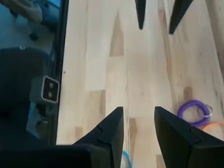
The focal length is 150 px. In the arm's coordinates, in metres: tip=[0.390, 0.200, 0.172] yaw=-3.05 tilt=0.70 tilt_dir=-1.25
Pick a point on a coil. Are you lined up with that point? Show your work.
Coil: at (194, 112)
Going straight down, the gripper lands at: (152, 126)
Error right in the image ≈ 0.075 m
Error up in the image ≈ 0.024 m
Image right, in the arm's axes = (cos(yaw), sin(yaw)) = (cos(-3.05), sin(-3.05)) = (-0.996, -0.091)
Image up, in the arm's axes = (-sin(yaw), cos(yaw)) = (0.091, -0.996)
Move = error right · image right + error up · image up = 0.075 · (-0.996, -0.091) + 0.024 · (0.091, -0.996) = (-0.073, -0.031) m
Target = tip + move = (0.390, 0.200) + (-0.073, -0.031) = (0.317, 0.169) m
Distance to move = √((-0.073)² + (-0.031)²) = 0.079 m
Lined up (within 0.02 m)? 0.079 ≥ 0.02, so no
